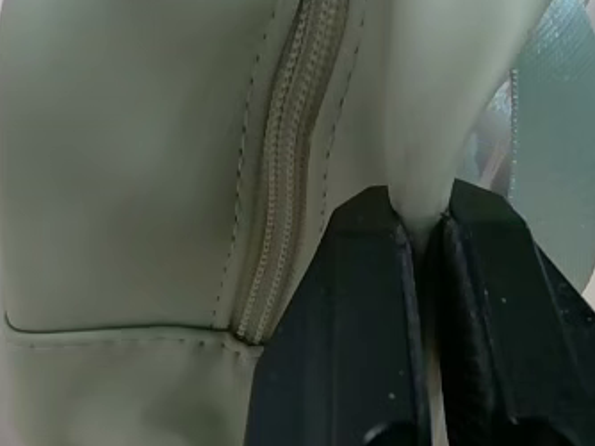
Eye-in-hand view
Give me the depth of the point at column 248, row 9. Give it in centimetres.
Depth: 9.8 centimetres.
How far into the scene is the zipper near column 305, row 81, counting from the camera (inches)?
It's about 4.0 inches away.
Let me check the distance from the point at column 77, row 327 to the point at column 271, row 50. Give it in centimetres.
Straight line: 5.7 centimetres.
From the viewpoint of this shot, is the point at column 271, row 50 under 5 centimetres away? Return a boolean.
False
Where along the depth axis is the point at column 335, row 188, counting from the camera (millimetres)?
108 millimetres or so.
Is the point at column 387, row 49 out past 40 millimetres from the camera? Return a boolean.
True
